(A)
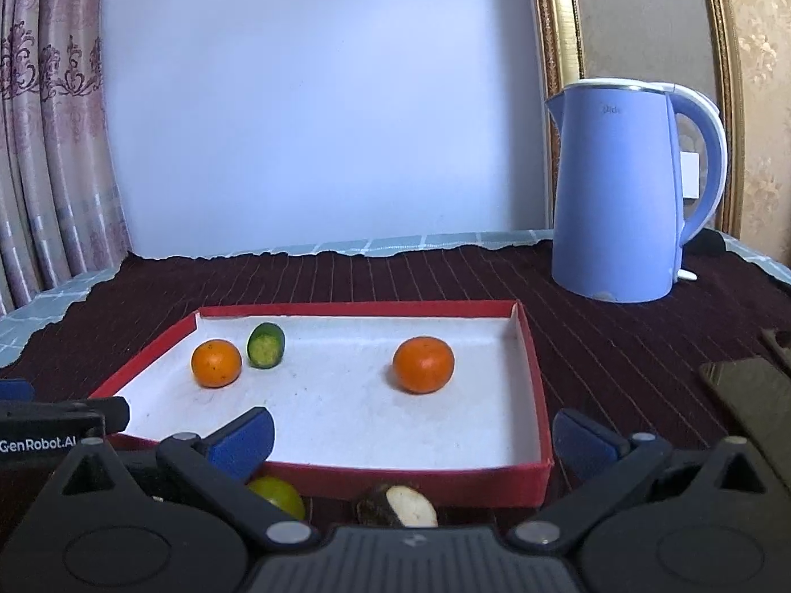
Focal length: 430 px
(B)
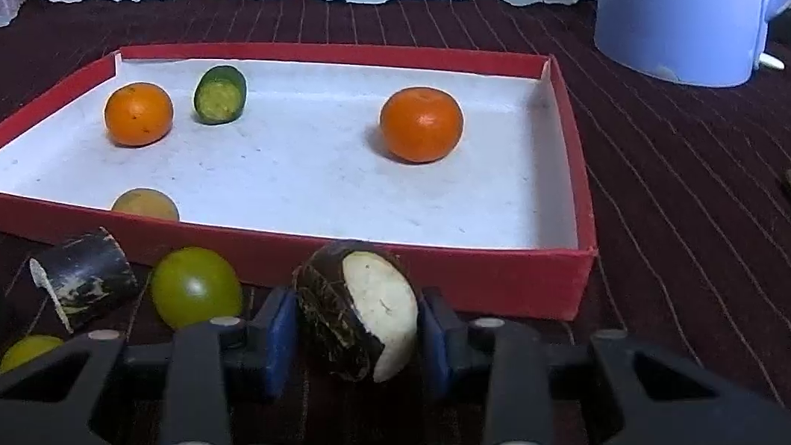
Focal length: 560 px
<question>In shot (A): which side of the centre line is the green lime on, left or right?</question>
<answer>Left.</answer>
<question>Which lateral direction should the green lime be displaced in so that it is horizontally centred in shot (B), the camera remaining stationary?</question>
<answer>Right.</answer>
